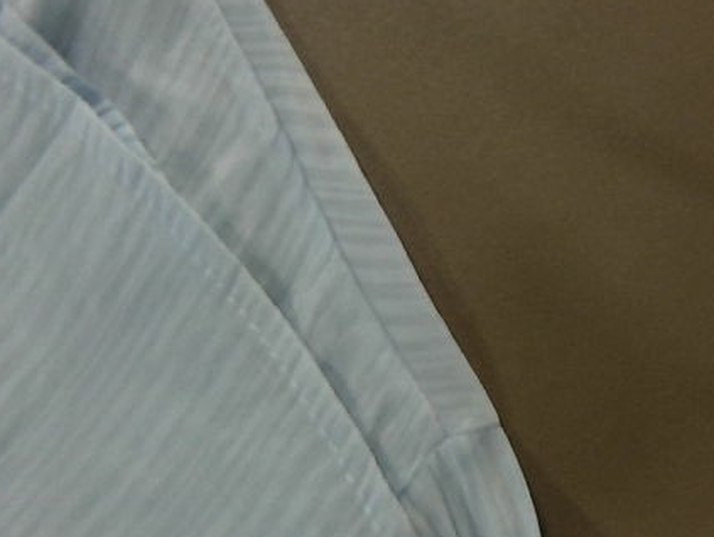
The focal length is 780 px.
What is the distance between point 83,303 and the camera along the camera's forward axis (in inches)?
7.13

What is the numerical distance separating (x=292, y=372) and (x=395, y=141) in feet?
0.18

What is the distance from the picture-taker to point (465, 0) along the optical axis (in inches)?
6.48

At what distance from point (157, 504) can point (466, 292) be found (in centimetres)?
8.2

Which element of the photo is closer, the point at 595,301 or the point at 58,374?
the point at 595,301

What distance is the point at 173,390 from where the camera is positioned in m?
0.17

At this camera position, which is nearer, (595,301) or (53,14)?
(595,301)

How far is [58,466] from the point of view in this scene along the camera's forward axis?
18.1 centimetres

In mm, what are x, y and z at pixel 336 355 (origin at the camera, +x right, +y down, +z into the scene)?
(-4, 19, 167)

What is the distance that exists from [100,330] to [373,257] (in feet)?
0.21

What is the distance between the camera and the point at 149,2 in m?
0.18

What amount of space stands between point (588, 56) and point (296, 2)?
0.06 m

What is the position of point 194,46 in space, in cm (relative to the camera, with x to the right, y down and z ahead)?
(-3.6, -4.9, 17.6)

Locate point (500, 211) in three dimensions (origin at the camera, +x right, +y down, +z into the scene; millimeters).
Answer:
(30, -12, 161)

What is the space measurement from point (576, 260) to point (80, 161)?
0.368 feet

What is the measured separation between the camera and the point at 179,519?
0.570 feet

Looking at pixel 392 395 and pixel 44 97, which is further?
pixel 44 97

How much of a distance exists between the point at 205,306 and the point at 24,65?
7.1 centimetres

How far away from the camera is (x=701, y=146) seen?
0.500ft

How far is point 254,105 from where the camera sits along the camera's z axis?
0.17 metres

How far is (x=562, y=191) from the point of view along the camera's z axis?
158 mm
